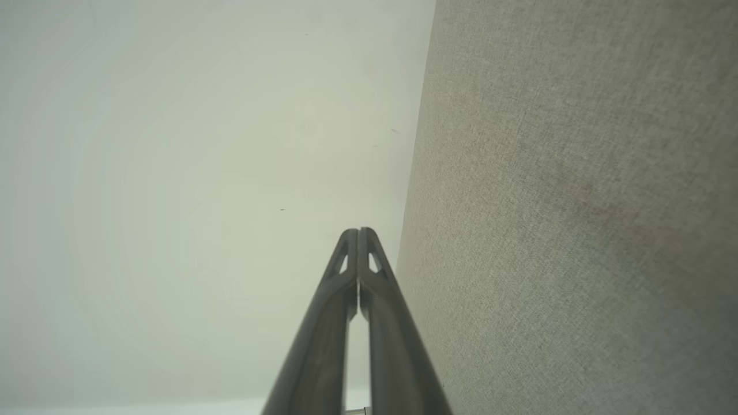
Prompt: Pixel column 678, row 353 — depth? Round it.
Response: 10cm

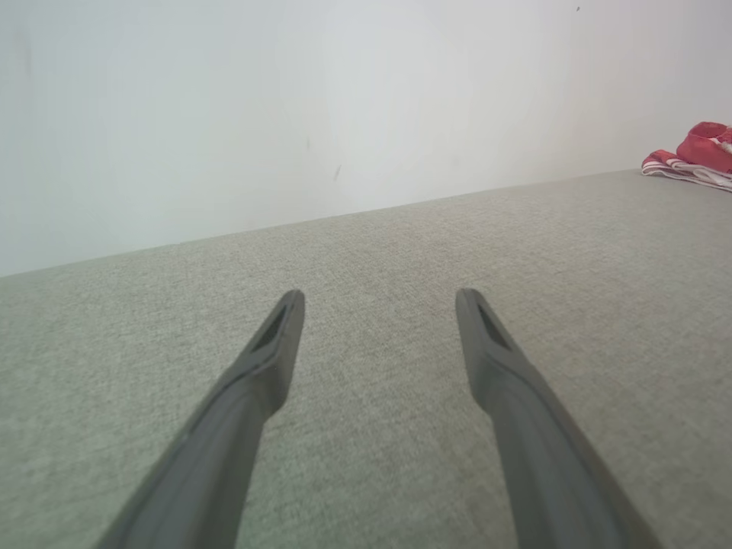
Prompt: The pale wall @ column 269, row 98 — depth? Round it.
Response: 43cm

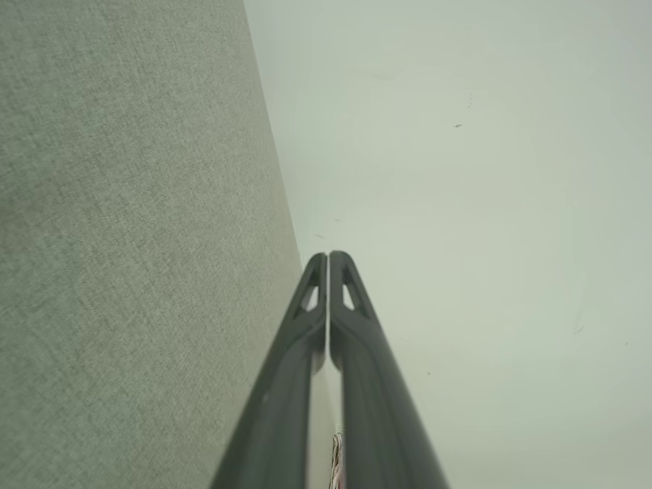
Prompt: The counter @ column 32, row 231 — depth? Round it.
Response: 14cm

